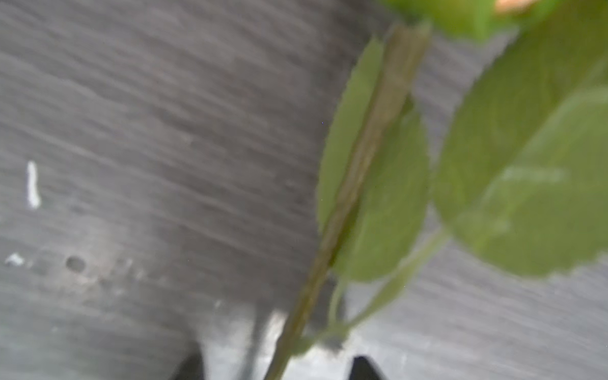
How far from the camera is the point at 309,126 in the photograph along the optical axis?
0.083 meters

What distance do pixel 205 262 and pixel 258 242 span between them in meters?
0.015

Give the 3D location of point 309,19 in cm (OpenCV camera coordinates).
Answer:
(0.1, -3.6, 7.6)

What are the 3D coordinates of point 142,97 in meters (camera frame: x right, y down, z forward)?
(-0.036, -0.019, 0.072)

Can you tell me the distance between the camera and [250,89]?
0.253 ft

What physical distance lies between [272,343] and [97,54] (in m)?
0.082

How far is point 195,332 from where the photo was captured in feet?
0.300

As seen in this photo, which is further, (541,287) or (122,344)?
(541,287)

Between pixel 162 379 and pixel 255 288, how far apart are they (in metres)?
0.037

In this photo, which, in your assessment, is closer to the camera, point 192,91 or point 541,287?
point 192,91

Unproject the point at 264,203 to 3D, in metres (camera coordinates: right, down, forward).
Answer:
(-0.010, 0.003, 0.086)

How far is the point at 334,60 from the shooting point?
0.261 feet

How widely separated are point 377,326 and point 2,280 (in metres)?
0.100

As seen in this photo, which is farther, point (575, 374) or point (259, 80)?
point (575, 374)

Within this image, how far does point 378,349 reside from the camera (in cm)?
10.8

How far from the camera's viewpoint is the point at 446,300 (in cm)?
10.9

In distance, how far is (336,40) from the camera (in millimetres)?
79

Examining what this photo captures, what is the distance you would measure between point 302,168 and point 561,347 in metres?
0.112

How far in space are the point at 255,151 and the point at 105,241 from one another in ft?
0.137

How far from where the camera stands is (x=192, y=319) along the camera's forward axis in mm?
90

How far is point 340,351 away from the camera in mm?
105
